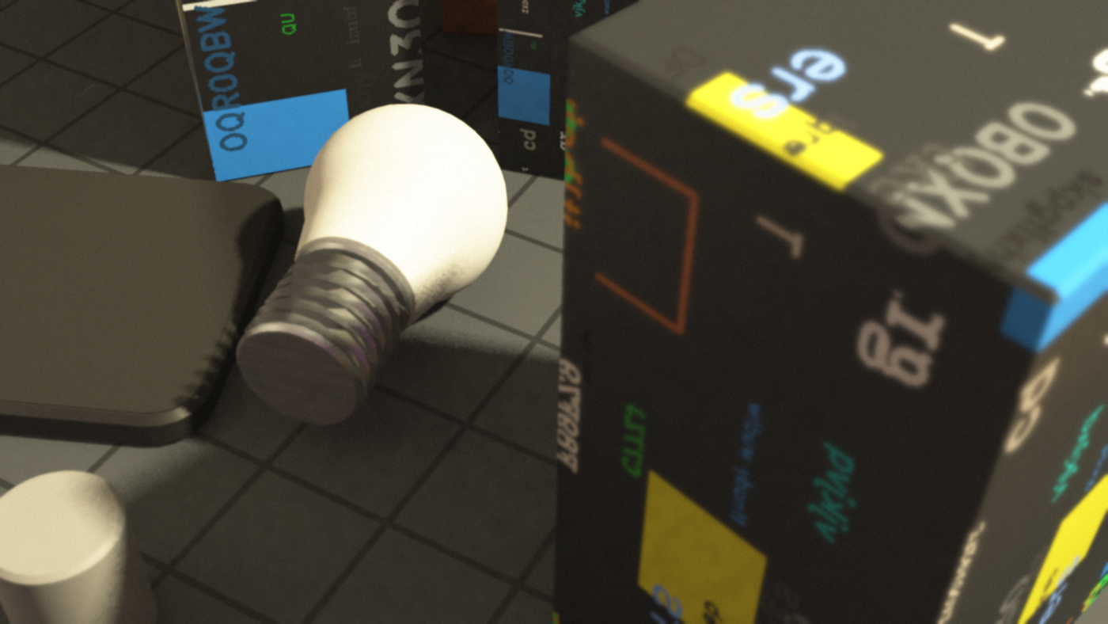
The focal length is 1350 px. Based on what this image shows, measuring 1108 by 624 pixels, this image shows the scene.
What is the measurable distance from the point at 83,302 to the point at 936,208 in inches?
7.97

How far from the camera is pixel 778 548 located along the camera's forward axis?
169mm

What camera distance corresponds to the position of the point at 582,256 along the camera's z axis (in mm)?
170

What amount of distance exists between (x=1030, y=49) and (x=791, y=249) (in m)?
0.037

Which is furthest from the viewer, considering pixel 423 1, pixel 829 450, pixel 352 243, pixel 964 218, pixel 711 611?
pixel 423 1

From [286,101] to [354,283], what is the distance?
3.17 inches

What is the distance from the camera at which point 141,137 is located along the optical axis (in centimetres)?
33.7

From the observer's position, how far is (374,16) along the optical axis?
30.7cm

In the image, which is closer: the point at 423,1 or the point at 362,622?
the point at 362,622

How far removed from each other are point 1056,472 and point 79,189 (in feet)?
0.752

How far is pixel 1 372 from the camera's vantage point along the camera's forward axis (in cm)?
26.5

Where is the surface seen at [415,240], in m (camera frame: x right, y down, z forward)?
(-0.027, -0.014, 0.261)

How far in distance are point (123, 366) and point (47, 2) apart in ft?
0.536

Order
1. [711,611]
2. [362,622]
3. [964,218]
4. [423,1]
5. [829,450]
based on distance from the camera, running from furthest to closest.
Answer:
[423,1]
[362,622]
[711,611]
[829,450]
[964,218]

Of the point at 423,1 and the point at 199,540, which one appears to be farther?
the point at 423,1

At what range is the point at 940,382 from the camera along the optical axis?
0.441 ft

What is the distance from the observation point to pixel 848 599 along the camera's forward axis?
0.163 metres

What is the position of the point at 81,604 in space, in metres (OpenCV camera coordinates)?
(-0.074, 0.046, 0.211)

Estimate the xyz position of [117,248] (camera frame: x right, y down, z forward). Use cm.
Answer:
(-9.5, -1.4, 29.3)

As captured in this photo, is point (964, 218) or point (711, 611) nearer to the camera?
point (964, 218)

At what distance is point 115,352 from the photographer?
270 mm

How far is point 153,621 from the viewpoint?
230 mm

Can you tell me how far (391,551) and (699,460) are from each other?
0.090 meters
